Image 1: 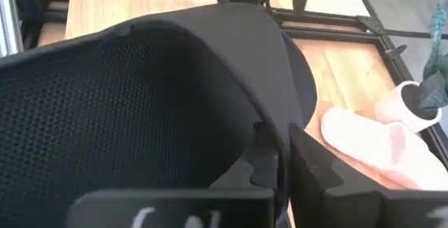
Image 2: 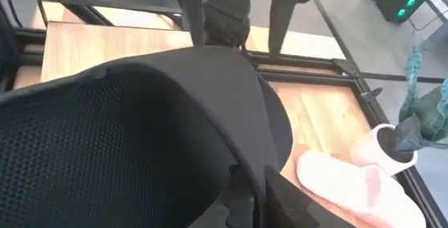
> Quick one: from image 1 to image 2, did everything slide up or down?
down
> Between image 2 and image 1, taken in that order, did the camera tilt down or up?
down
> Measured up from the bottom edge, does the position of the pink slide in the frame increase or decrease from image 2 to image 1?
increase
